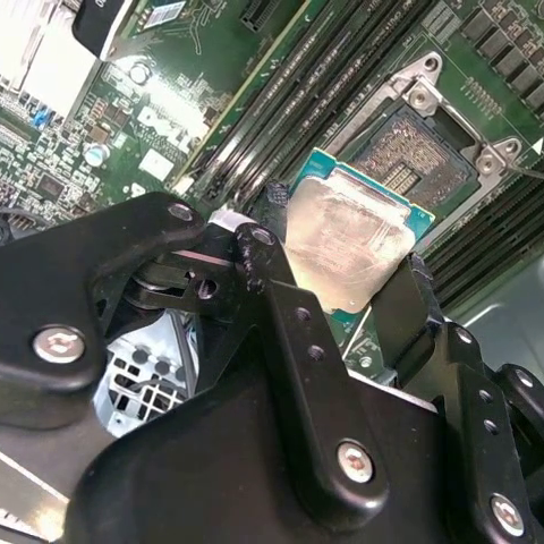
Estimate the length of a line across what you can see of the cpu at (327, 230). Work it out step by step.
Actual span ≈ 4.1 cm
Edges: (287, 205), (393, 271)
Span in pixels = √((393 - 287)² + (271 - 205)²) = 125 px
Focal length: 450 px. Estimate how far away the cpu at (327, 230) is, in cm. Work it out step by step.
Distance = focal length · actual span / span in pixels = 450 · 4.1 / 125 = 14.8 cm
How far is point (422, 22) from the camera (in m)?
0.179
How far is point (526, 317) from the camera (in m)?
0.231
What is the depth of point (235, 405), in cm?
6.9
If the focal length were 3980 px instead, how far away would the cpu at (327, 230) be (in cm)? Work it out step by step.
Distance = focal length · actual span / span in pixels = 3980 · 4.1 / 125 = 130.5 cm
